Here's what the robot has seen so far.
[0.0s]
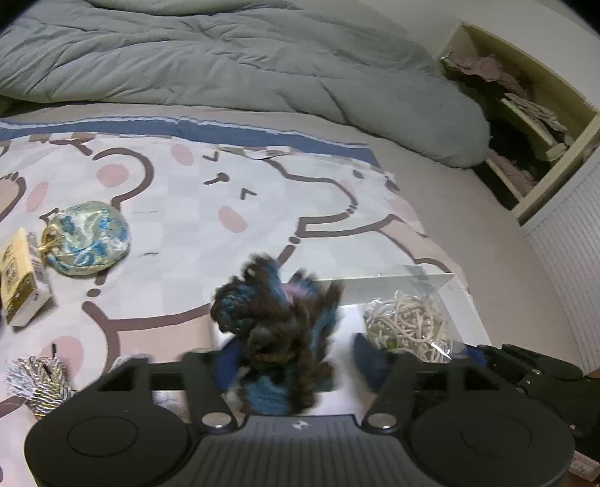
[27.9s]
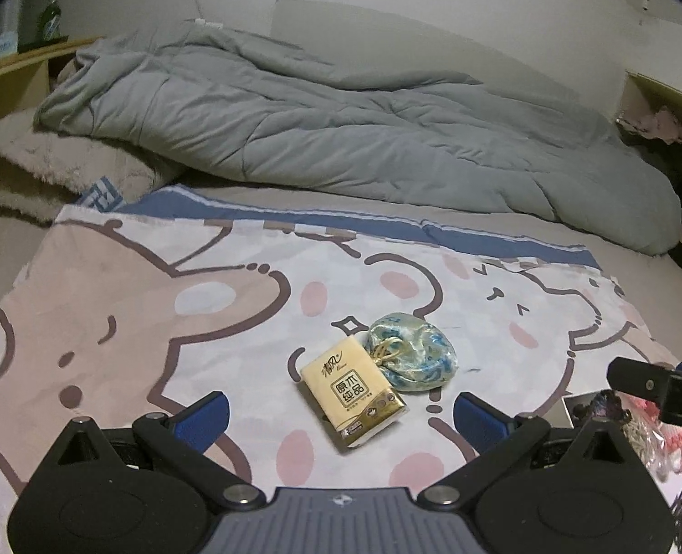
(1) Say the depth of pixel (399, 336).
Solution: 310 millimetres
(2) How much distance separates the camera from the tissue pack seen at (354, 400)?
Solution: 244 millimetres
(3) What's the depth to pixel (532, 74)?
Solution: 953 millimetres
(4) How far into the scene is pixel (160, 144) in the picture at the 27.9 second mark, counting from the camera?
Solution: 489 millimetres
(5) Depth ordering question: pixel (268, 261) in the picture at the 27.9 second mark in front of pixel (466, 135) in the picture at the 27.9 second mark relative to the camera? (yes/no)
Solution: yes
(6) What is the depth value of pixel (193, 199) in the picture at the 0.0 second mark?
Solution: 314 millimetres
